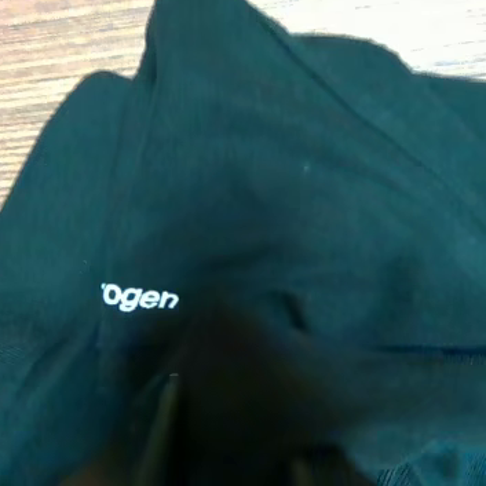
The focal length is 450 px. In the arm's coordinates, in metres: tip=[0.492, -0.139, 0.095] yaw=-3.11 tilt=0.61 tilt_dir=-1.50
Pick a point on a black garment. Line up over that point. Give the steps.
Black garment: at (408, 212)
Where the gripper would land: (226, 358)
Gap right in the image ≈ 0.071 m
Gap up in the image ≈ 0.057 m
Image right, in the arm's axes = (cos(yaw), sin(yaw)) = (cos(-3.11), sin(-3.11)) = (-1.000, -0.032)
Image up, in the arm's axes = (-sin(yaw), cos(yaw)) = (0.032, -1.000)
Move = gap right × image right + gap up × image up = 0.071 × (-1.000, -0.032) + 0.057 × (0.032, -1.000) = (-0.069, -0.059) m
Goal = tip + move = (0.492, -0.139) + (-0.069, -0.059) = (0.423, -0.198) m
Length of the move = √((-0.069)² + (-0.059)²) = 0.091 m
Lined up to begin with (within 0.02 m)? 0.091 ≥ 0.02, so no
